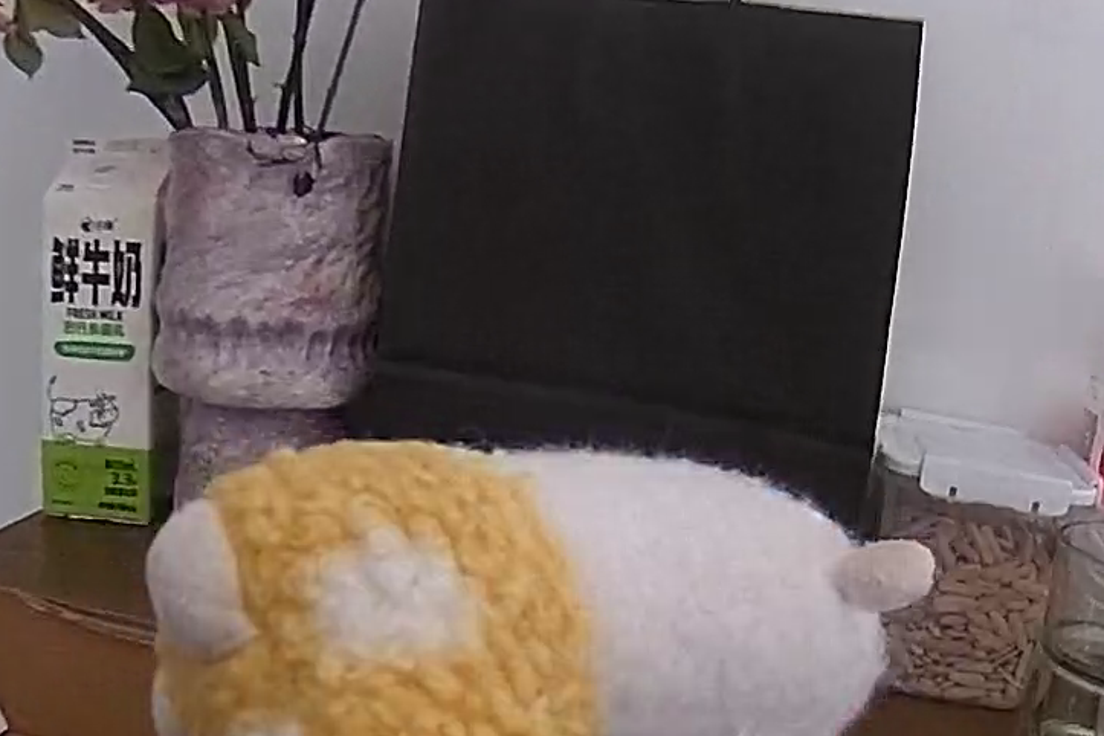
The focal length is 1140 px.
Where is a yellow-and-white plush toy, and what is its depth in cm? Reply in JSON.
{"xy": [402, 642], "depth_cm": 12.6}
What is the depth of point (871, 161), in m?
0.47
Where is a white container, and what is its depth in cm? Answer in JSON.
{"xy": [988, 497], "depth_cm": 49.2}
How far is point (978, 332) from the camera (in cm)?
57.7
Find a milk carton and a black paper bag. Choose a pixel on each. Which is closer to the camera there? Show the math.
Milk carton: pixel (106, 422), depth ≈ 68.1 cm
Black paper bag: pixel (648, 208), depth ≈ 52.7 cm
Comparison: 52.7 < 68.1
Closer to the camera: black paper bag
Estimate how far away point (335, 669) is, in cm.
12.5
